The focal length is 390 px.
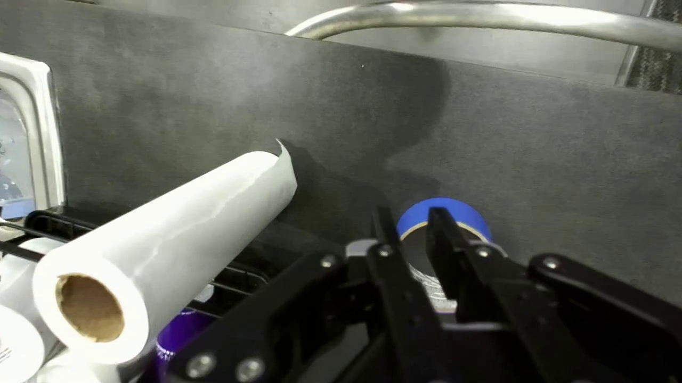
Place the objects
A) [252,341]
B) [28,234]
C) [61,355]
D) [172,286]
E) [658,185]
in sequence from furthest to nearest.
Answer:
[28,234]
[61,355]
[658,185]
[172,286]
[252,341]

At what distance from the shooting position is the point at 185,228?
0.733ft

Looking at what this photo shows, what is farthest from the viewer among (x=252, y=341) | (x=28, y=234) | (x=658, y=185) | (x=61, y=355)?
(x=28, y=234)

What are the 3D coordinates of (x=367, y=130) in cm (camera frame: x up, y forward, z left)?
(5.4, 34.0, -2.2)

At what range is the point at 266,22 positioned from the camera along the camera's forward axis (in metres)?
1.172

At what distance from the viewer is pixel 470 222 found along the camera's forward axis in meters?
0.313

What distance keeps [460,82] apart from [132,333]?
27.9cm

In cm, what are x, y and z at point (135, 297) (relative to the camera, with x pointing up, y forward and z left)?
(-4.9, 18.1, 9.5)

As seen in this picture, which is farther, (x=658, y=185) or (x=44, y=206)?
(x=44, y=206)

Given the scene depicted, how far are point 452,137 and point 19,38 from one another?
0.434m

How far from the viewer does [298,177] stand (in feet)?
1.208

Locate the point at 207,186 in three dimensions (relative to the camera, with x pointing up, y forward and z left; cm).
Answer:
(0.4, 27.4, 9.4)

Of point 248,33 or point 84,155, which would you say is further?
point 84,155

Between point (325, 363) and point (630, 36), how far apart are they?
0.432 meters

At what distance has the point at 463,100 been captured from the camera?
0.315 metres

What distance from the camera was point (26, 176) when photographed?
444mm

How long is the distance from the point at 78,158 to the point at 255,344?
1.418ft

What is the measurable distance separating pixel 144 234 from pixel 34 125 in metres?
0.327

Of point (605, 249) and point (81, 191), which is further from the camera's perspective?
point (81, 191)

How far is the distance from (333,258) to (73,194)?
435 mm

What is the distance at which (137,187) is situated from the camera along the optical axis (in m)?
0.414

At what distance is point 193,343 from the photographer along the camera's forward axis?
0.086m

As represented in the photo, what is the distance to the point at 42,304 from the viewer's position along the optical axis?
0.195m
